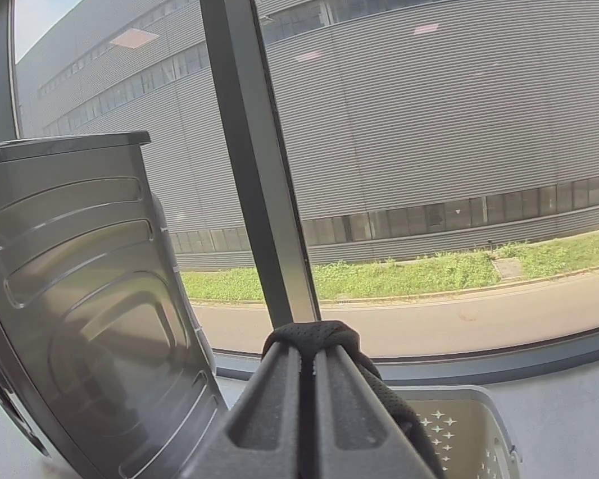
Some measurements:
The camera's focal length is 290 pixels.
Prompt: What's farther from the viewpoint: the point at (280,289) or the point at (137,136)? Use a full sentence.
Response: Ranking the point at (280,289) and the point at (137,136) by depth, the farther comes out as the point at (280,289).

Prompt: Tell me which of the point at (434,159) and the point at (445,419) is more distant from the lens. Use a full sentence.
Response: In this photo, of the point at (434,159) and the point at (445,419), the more distant one is the point at (434,159).

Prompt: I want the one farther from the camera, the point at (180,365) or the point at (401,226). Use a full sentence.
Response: As for the point at (180,365) and the point at (401,226), the farther away is the point at (401,226).

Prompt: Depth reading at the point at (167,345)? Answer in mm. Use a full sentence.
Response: The point at (167,345) has a depth from the camera of 573 mm.

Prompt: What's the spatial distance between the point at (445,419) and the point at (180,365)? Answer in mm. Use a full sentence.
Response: The estimated distance from the point at (180,365) to the point at (445,419) is 527 mm.

